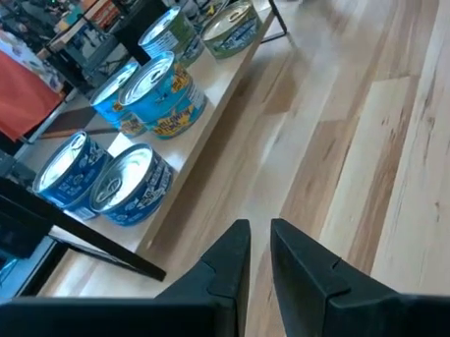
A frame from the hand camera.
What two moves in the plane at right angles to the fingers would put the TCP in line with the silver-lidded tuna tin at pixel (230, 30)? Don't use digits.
Left two centimetres and up ten centimetres.
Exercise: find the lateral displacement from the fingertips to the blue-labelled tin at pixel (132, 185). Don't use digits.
Left eleven centimetres.
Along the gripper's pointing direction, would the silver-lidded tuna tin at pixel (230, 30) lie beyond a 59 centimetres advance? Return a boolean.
False
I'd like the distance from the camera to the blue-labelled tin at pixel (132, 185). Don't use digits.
Thirty centimetres.
